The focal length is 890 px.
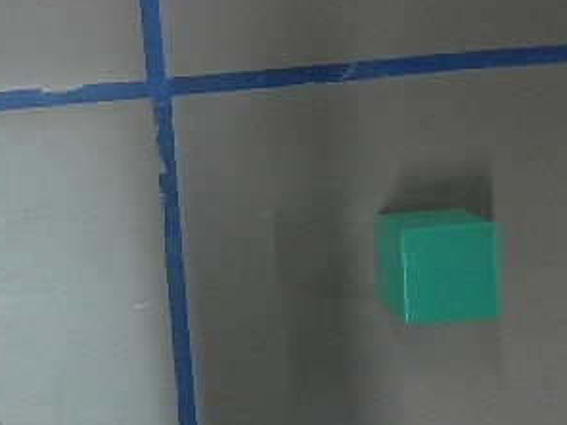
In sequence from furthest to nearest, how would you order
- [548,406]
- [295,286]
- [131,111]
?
[548,406] → [295,286] → [131,111]

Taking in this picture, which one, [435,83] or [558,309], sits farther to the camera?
[558,309]

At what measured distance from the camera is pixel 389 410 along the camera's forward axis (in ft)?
1.710

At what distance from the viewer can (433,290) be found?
457mm

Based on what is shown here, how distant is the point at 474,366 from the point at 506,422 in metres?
0.039

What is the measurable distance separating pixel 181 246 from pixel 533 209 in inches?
7.76

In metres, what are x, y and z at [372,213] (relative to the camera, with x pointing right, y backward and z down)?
(0.048, -0.501, 0.000)

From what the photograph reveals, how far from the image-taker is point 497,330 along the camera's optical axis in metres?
0.524

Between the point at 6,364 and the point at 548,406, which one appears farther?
the point at 548,406

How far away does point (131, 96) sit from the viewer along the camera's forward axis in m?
0.469

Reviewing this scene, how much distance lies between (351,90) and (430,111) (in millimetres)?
45

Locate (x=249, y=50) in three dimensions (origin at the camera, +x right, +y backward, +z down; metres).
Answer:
(-0.018, -0.476, -0.087)

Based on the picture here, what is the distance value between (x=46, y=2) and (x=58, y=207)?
0.362ft

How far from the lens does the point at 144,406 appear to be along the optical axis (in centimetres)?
49.8

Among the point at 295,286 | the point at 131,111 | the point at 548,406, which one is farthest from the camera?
the point at 548,406

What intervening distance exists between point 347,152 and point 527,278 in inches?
4.96

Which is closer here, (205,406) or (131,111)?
(131,111)

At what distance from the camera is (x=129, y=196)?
47.8 centimetres

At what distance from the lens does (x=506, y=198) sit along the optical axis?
51.2 centimetres

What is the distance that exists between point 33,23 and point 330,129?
0.558 ft

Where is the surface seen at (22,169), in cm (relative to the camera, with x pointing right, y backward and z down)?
(-14.1, -46.6, -2.3)

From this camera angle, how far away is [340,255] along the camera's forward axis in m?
0.502

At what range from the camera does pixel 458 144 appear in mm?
503
